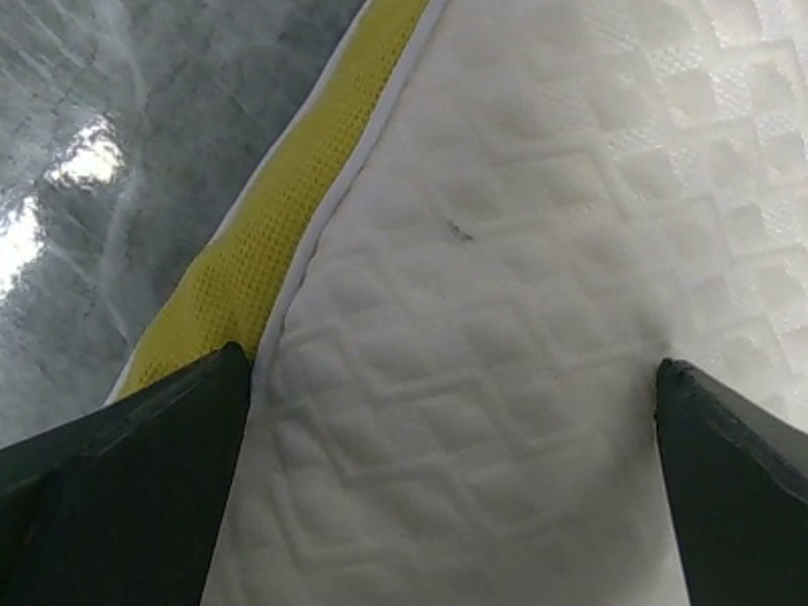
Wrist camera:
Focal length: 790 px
In this picture, the pillow located at (687, 176) is left of the gripper or right? right
Quick check: fingertips to the pillow located at (687, 176), along the approach axis, how far? (in metres) 0.024
